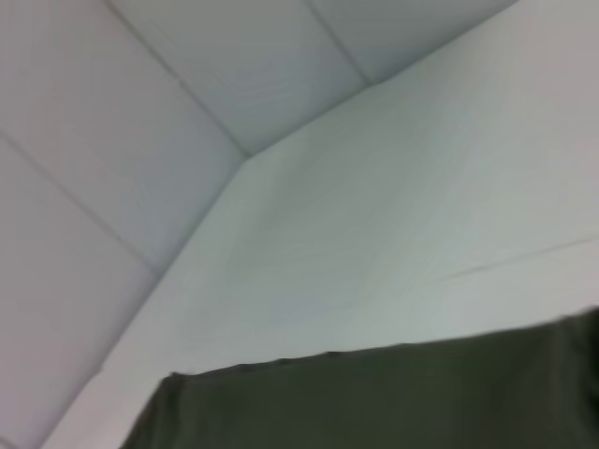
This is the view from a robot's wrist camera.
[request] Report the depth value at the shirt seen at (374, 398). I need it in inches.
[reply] About 16.9 in
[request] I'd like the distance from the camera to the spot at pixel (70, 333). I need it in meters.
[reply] About 0.959 m
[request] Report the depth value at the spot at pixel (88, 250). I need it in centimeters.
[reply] About 101.9 cm
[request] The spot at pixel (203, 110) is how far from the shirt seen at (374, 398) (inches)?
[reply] About 38.4 in
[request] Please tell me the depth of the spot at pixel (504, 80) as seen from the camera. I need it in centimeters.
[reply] About 69.9 cm
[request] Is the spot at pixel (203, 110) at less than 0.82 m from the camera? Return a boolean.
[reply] False
